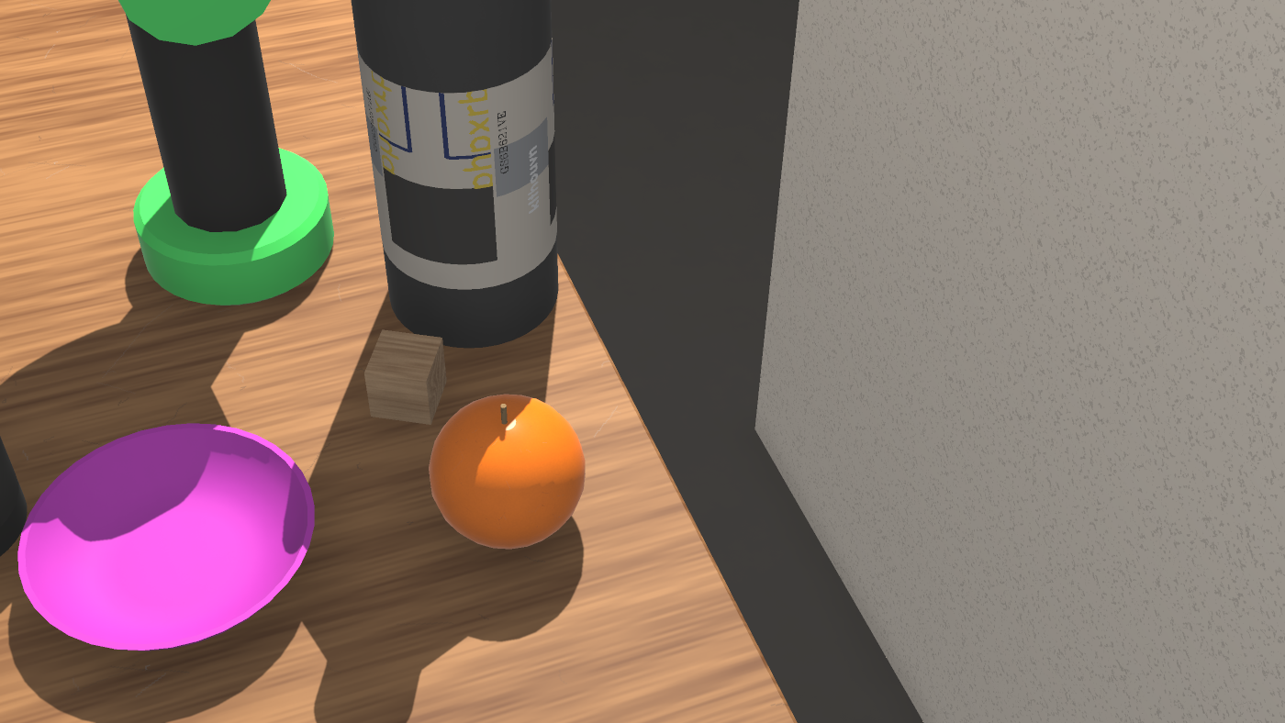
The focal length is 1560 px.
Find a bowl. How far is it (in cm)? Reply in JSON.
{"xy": [166, 537], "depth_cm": 69.3}
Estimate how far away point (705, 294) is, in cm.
179.8
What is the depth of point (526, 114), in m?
0.703
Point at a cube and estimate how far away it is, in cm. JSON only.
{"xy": [406, 377], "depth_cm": 73.0}
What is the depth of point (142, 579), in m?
0.676
